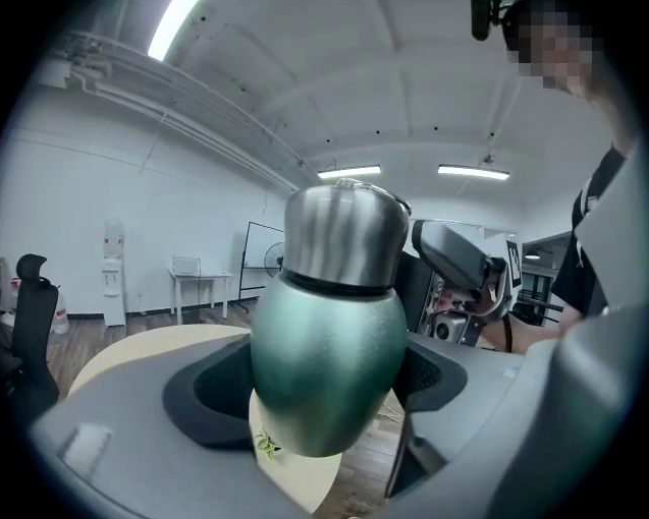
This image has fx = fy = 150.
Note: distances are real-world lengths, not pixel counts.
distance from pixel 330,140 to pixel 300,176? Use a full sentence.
Going straight from pixel 330,140 to pixel 300,176 covers 132 centimetres.
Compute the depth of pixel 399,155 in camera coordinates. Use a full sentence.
The image puts pixel 399,155 at a depth of 272 centimetres.
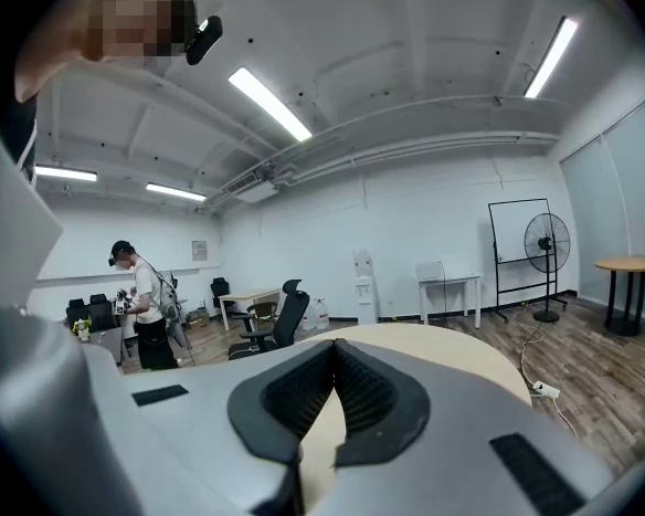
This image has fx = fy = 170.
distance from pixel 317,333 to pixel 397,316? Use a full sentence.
Going straight from pixel 317,333 to pixel 397,316 covers 136 centimetres.
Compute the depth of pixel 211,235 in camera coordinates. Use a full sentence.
The image puts pixel 211,235 at a depth of 441 centimetres.
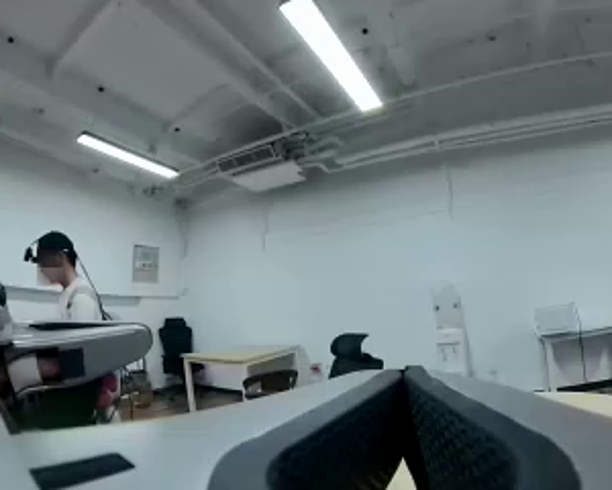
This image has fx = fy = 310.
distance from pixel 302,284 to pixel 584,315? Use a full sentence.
Going straight from pixel 302,284 to pixel 584,315 covers 314 centimetres.
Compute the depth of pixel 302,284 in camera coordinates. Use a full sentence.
The image puts pixel 302,284 at a depth of 386 centimetres.
